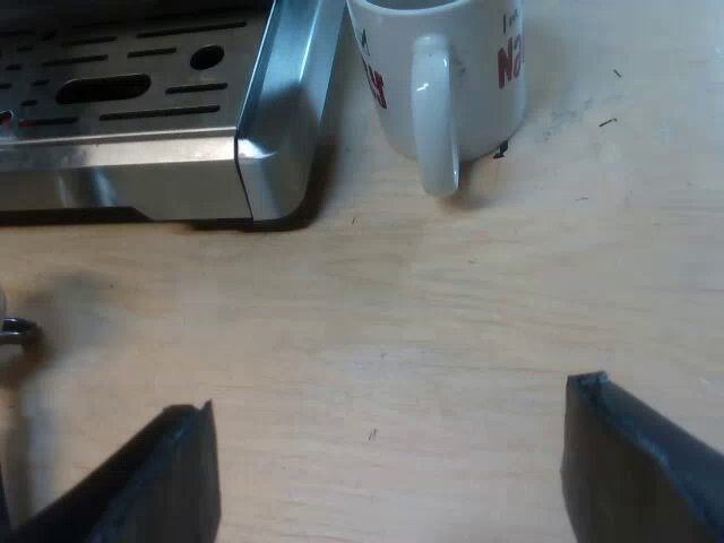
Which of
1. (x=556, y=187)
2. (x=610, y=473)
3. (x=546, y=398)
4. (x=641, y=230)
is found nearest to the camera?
(x=610, y=473)

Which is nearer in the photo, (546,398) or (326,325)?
(546,398)

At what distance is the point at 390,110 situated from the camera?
0.350 metres

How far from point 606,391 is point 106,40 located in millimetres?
379

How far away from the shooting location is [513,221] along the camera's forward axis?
0.341 m

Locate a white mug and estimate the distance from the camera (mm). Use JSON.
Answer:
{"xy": [453, 57], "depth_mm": 306}

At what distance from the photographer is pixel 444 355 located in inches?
12.18

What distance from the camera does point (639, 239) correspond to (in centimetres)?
32.2

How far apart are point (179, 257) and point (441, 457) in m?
0.180

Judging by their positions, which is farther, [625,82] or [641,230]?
[625,82]

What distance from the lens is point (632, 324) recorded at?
300 mm

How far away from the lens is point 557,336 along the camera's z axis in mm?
304

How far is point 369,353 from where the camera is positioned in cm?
31.8

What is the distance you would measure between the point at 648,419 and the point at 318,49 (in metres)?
0.322

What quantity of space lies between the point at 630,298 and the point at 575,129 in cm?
10.5

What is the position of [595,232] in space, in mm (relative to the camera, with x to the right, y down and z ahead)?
(106, -24, 329)

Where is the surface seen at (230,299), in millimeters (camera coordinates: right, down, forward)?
(-72, 8, 350)

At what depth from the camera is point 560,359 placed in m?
0.298
